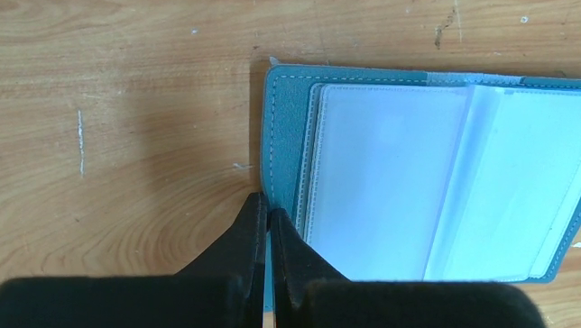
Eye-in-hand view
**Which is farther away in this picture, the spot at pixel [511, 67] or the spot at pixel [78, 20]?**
the spot at pixel [511, 67]

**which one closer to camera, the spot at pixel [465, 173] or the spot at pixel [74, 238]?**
the spot at pixel [74, 238]

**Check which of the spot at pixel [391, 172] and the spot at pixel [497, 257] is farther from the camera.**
the spot at pixel [497, 257]

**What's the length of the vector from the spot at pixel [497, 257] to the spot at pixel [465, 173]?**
2.1 inches

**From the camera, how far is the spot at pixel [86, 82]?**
4.8 inches

